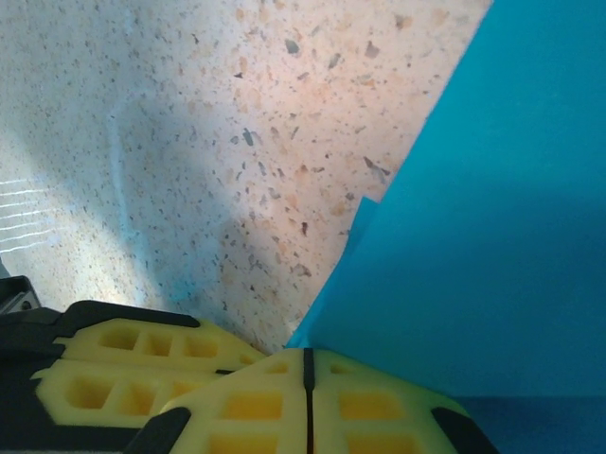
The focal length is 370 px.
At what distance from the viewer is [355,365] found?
3.06 inches

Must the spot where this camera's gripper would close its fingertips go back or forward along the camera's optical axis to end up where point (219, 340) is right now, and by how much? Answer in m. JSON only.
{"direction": "forward", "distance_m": 0.023}

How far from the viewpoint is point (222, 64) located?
0.329ft

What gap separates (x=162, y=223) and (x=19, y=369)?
0.226 feet

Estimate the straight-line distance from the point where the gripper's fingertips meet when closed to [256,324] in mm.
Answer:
31

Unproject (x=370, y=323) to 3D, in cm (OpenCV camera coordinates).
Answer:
(1.3, 1.8, 7.3)

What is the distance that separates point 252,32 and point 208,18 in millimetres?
19

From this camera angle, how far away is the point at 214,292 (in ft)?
0.43

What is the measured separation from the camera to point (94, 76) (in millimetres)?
159

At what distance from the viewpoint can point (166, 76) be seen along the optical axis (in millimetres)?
120

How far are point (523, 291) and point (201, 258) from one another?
0.345 ft

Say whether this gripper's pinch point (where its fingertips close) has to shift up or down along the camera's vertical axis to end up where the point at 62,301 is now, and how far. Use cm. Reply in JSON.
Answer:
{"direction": "down", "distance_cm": 2.5}

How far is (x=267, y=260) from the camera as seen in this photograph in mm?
107

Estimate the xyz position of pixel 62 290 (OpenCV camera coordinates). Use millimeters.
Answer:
(-198, 49, 300)

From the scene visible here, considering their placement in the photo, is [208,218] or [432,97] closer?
[432,97]

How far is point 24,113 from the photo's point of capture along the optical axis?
25.1cm

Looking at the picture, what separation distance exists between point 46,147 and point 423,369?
261mm

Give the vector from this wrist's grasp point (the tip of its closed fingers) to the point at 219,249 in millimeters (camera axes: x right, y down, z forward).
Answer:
(-30, -28, 30)

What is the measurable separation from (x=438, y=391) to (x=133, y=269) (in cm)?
15.6

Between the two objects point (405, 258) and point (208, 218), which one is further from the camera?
point (208, 218)

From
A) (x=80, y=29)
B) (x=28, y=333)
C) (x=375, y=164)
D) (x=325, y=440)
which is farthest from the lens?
(x=80, y=29)

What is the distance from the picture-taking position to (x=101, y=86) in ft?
0.51

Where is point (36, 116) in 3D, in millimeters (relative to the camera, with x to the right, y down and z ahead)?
(-169, -72, 232)

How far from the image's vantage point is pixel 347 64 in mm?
74

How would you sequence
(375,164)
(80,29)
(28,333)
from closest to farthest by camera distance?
(375,164)
(28,333)
(80,29)
